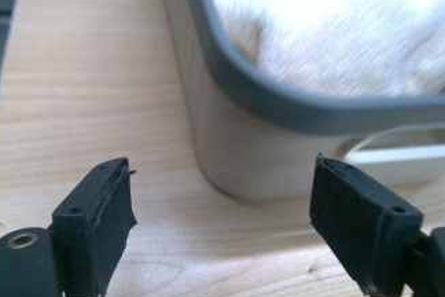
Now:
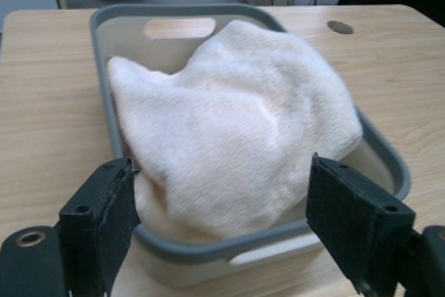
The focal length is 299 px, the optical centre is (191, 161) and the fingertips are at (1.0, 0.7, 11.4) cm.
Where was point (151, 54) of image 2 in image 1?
out of view
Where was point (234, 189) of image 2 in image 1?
[353, 62]
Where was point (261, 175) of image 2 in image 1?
[395, 46]
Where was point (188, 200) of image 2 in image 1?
[291, 64]
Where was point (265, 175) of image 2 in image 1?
[400, 48]
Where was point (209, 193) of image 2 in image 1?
[319, 60]
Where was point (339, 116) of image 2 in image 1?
out of view
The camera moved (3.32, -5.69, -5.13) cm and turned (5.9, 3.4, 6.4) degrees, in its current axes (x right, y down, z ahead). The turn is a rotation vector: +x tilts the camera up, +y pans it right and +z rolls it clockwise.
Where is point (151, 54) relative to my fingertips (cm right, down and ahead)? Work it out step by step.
Match in image 1: out of view, so can't triangulate
Depth ≈ 34.1 cm
Right of the camera = (x - centre x) * depth / focal length = (151 - 191) * 34.1 / 299 = -4.6 cm
Down from the camera = (y - centre y) * depth / focal length = (54 - 161) * 34.1 / 299 = -12.2 cm
From the fingertips = (right, down, depth) - fingertips = (-4.6, -12.2, 34.1) - (1.0, 0.7, 11.4) = (-5.6, -12.9, 22.7) cm
Between the fingers? no
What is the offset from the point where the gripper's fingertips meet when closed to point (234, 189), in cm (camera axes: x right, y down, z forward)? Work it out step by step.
Match in image 1: (353, 62)
Lens distortion: small
With the camera's turn undone = (353, 62) rotated by (-5.9, -3.4, -6.4) degrees = (317, 82)
Shift in y = 82 - 189 = -107 px
Pixels from centre = 82 - 161 = -79 px
Depth = (focal length * move down - pixels from centre * move ahead) / shift = (299 * (-5.69) - (-79) * (-5.13)) / (-107) = (-1701.31 - 405.27) / (-107) = -2106.58 / (-107) = 19.7 cm
Right of the camera = (x - centre x) * depth / focal length = (234 - 191) * 19.7 / 299 = 2.8 cm
Down from the camera = (y - centre y) * depth / focal length = (189 - 161) * 19.7 / 299 = 1.8 cm
From the fingertips = (right, down, depth) - fingertips = (2.8, 1.8, 19.7) - (1.0, 0.7, 11.4) = (1.8, 1.1, 8.3) cm
Between the fingers? no
